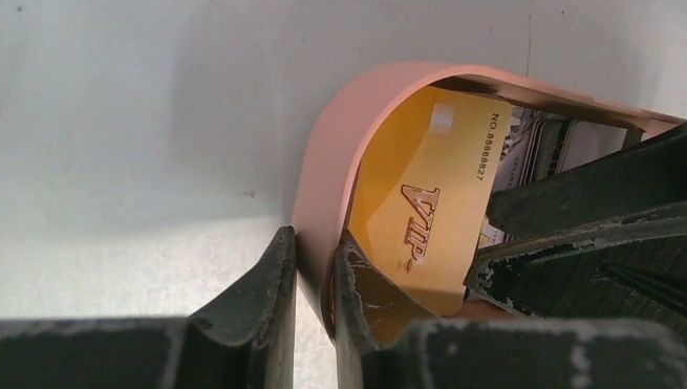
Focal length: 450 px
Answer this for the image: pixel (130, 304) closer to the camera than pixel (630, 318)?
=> no
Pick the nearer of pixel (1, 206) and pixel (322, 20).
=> Going with pixel (1, 206).
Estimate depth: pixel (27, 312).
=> I'd say 135 millimeters.
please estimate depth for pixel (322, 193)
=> It's roughly 132 millimeters from the lens.
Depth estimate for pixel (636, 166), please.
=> About 165 millimeters.
